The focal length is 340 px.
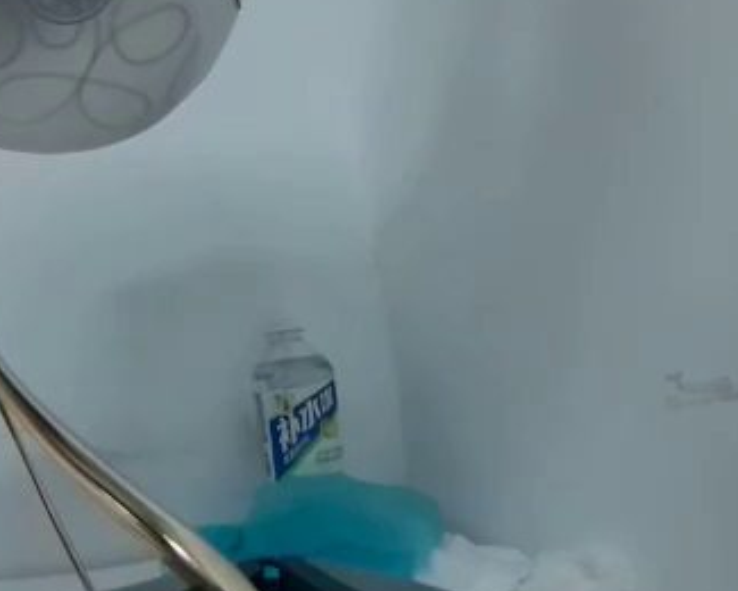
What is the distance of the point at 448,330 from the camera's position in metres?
0.270

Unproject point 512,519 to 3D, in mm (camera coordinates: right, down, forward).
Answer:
(107, 141, 204)

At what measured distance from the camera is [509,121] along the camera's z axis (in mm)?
217

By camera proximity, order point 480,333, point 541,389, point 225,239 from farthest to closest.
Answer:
point 225,239 > point 480,333 > point 541,389

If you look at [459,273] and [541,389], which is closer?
[541,389]

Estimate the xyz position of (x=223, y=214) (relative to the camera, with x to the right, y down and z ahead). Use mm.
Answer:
(-124, -77, 295)

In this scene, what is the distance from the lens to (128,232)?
25.2 centimetres

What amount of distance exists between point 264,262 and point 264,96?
0.612 feet

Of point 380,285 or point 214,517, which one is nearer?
point 214,517

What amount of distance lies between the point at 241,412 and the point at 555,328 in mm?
234

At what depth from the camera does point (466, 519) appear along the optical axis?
0.232m

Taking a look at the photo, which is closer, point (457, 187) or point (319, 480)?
point (319, 480)

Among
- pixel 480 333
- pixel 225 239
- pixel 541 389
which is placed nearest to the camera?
pixel 541 389

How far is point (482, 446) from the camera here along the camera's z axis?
0.236m

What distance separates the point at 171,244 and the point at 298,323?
0.431 feet

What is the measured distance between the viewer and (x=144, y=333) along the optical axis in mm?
239

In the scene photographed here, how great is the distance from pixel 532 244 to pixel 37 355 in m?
0.363

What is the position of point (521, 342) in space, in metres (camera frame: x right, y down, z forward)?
(0.095, 0.025, 0.218)

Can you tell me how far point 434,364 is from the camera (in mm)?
279

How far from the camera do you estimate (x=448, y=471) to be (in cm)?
25.6

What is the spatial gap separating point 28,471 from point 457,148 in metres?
0.419

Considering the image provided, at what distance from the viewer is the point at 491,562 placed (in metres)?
0.177

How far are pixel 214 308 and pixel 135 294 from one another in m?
0.069
